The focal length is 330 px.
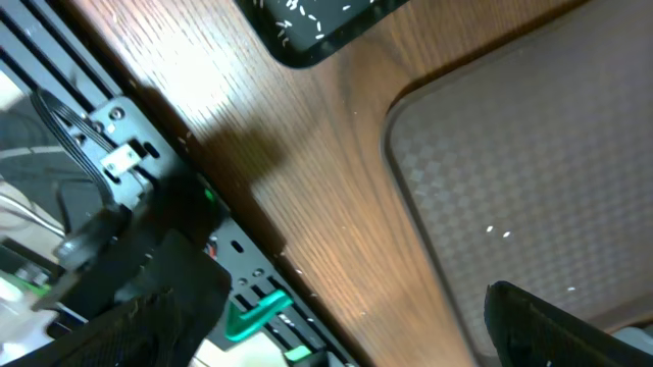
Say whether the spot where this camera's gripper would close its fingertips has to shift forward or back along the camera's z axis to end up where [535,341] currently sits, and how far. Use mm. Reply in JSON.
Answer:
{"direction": "back", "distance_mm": 25}

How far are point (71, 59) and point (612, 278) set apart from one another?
0.612 metres

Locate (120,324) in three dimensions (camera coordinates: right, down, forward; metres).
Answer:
(-0.047, 0.032, 0.074)

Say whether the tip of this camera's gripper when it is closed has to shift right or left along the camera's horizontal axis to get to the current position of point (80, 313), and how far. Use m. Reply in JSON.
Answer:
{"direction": "left", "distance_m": 0.110}

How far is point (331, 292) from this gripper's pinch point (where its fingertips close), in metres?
0.293

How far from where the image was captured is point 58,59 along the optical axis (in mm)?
240

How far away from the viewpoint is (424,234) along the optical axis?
356mm

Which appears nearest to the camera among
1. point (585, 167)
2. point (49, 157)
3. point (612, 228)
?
point (49, 157)

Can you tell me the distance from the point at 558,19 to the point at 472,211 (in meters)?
0.189

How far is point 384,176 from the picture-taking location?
32.3 centimetres

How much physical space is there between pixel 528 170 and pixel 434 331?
22.9 cm

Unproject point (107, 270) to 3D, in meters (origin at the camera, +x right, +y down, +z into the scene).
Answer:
(-0.108, 0.042, 0.161)

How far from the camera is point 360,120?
29.8cm

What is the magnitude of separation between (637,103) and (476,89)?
175 mm

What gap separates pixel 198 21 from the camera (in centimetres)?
25.3

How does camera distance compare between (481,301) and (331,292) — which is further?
(481,301)

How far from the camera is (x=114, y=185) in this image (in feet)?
0.846

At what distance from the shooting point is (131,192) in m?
0.261

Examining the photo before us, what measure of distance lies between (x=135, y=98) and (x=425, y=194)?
0.887ft

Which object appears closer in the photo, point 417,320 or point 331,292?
point 331,292

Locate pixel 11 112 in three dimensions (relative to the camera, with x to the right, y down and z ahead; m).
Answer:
(-0.238, -0.054, 0.247)

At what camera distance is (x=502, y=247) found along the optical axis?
374mm

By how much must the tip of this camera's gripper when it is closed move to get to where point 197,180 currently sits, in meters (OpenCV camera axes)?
(-0.108, -0.037, 0.180)

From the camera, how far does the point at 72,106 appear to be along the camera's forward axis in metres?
0.249

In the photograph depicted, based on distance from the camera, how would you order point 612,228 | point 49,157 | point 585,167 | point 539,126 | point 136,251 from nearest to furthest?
point 136,251, point 49,157, point 539,126, point 585,167, point 612,228

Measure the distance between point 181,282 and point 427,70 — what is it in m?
0.250
